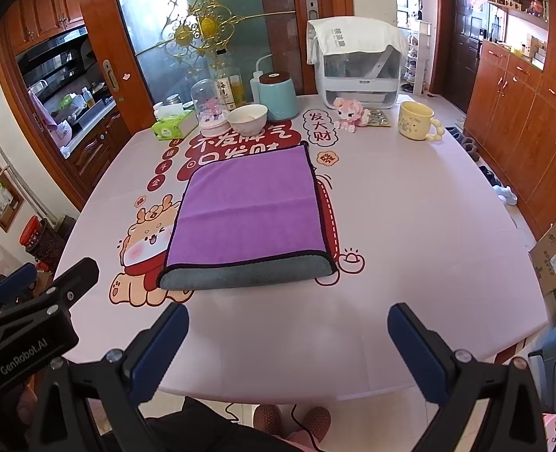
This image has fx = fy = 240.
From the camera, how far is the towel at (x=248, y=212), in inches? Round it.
Approximately 18 inches

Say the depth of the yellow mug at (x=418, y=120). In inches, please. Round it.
Approximately 19 inches

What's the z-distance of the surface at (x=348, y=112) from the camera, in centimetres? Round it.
Approximately 56 centimetres

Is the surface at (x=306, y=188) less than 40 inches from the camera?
Yes

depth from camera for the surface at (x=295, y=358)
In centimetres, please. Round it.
Approximately 29 centimetres

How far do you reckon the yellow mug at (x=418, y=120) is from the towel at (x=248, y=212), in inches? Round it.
Approximately 19 inches

